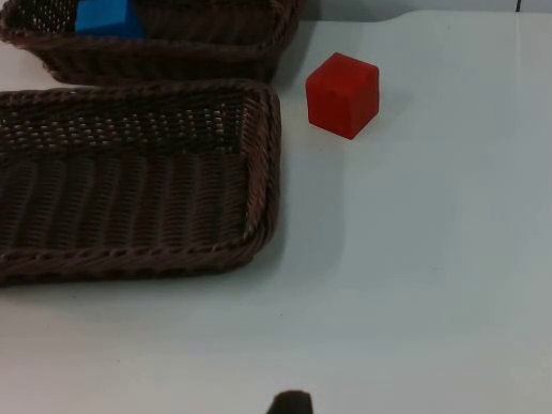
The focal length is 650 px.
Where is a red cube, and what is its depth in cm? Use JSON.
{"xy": [342, 94], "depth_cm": 55.8}
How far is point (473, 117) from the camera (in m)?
0.606
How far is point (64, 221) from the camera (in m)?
0.523
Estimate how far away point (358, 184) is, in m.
0.556
